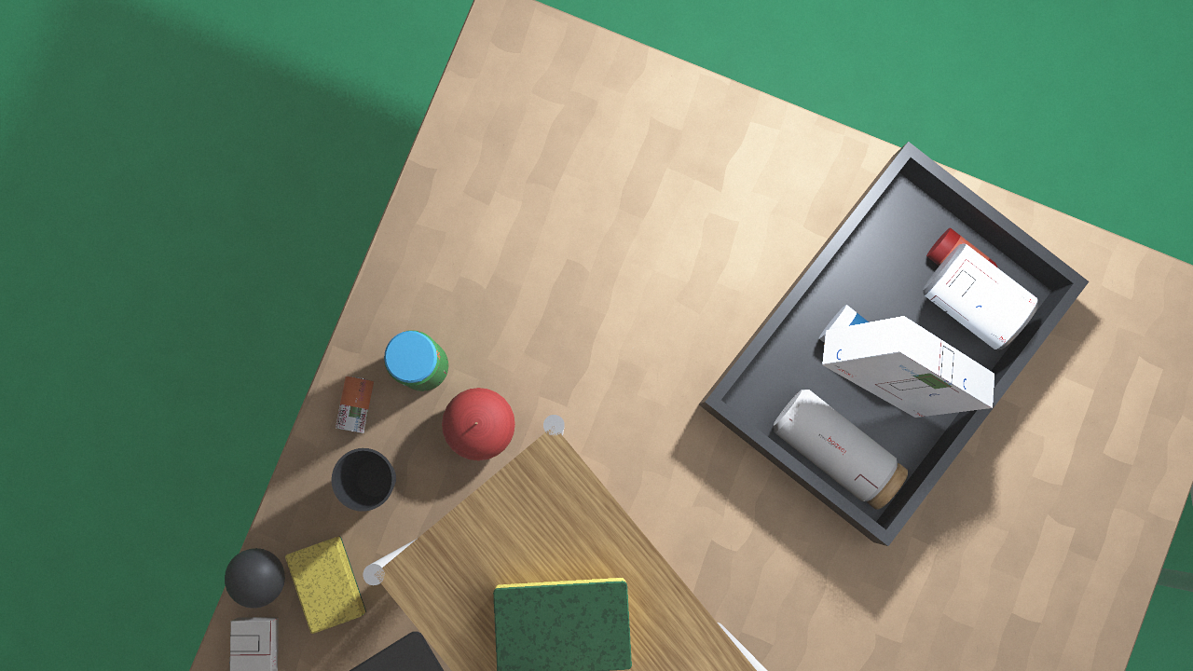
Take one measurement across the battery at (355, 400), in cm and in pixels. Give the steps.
Actual size ≈ 6.1 cm
Endpoints: (349, 430), (360, 377)
Size in the image = sqrt((360 - 349)^2 + (430 - 377)^2) = 54 px
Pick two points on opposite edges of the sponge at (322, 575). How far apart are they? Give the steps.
Actual size ≈ 9.2 cm
Endpoints: (312, 546), (339, 623)
Size in the image = sqrt((339 - 312)^2 + (623 - 546)^2) = 82 px
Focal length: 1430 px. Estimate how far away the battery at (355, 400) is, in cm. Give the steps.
Depth = focal length * actual size / size in the image = 1430 * 6.1 / 54 = 161.5 cm
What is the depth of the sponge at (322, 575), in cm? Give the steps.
Depth = focal length * actual size / size in the image = 1430 * 9.2 / 82 = 160.4 cm
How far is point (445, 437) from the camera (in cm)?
161.1
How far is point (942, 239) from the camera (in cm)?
165.8
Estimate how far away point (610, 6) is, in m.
2.608
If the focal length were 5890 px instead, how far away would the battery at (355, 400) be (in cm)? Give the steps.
Depth = focal length * actual size / size in the image = 5890 * 6.1 / 54 = 665.4 cm
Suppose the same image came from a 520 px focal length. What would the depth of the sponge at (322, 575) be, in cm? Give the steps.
Depth = focal length * actual size / size in the image = 520 * 9.2 / 82 = 58.3 cm
